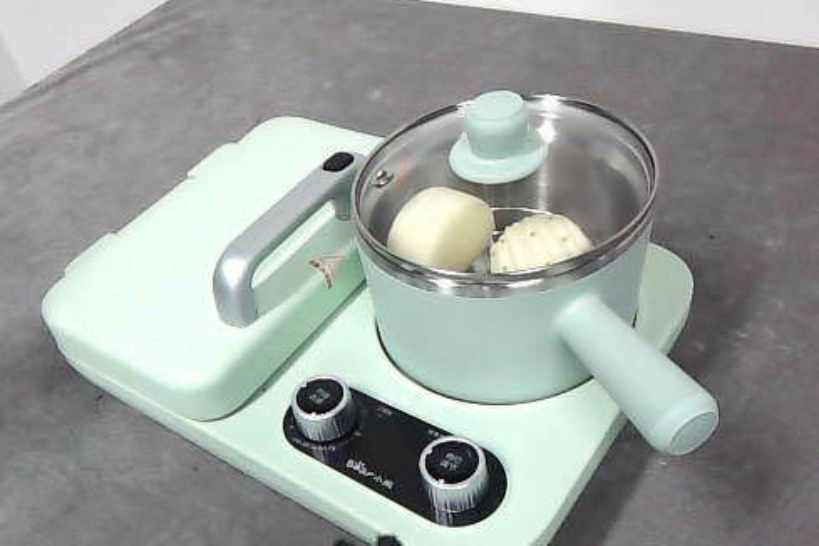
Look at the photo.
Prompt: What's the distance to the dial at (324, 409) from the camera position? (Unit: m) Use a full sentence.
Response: The dial at (324, 409) appears at a camera distance of 0.41 metres.

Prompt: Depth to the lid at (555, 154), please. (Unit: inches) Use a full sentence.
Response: The range from the camera to the lid at (555, 154) is 16 inches.

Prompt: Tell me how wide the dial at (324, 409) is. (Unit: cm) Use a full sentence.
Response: The breadth of the dial at (324, 409) is about 3 centimetres.

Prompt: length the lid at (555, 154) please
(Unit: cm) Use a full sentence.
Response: The actual length of the lid at (555, 154) is close to 15 centimetres.

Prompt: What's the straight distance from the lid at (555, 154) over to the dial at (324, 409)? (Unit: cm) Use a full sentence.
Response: The direct distance between the lid at (555, 154) and the dial at (324, 409) works out to 19 centimetres.

